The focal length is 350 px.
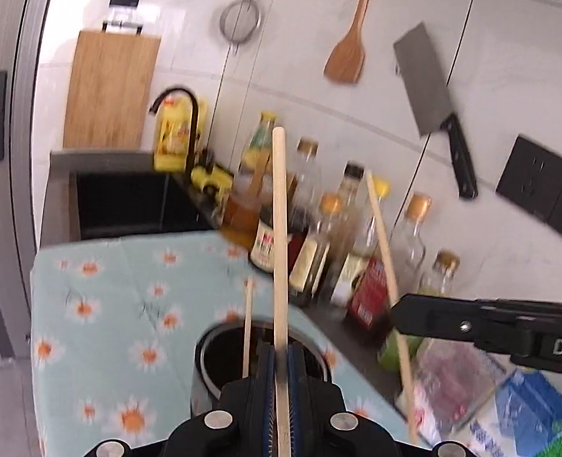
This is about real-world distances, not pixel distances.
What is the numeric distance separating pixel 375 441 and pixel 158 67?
1.119 metres

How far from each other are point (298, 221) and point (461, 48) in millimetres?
413

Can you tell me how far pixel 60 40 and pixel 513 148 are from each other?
3.578ft

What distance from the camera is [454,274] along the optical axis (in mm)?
429

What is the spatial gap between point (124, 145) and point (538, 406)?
1170 mm

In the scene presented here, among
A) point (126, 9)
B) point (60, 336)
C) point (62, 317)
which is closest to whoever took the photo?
point (60, 336)

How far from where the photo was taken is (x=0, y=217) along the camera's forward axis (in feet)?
2.865

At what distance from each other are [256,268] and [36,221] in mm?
826

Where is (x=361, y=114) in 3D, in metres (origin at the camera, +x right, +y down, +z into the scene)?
(0.147, -0.211, 0.606)

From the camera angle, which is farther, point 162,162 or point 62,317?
point 162,162

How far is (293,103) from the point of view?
772mm

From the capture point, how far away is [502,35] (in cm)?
36.6

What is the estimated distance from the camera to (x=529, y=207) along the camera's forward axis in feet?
1.195

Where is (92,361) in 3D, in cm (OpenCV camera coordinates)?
(-24.1, 16.3, 37.1)

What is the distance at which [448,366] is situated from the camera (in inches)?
14.72

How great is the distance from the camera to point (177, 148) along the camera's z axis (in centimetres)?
103.9

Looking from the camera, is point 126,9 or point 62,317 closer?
point 62,317

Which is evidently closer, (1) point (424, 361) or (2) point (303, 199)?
(1) point (424, 361)

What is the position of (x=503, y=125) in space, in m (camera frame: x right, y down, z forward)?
(0.301, -0.149, 0.389)

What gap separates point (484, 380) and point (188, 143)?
3.269 feet

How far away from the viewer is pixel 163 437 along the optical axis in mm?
311

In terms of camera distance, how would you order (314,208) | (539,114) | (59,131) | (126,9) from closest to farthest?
(539,114), (314,208), (126,9), (59,131)

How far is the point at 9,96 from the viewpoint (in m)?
0.732
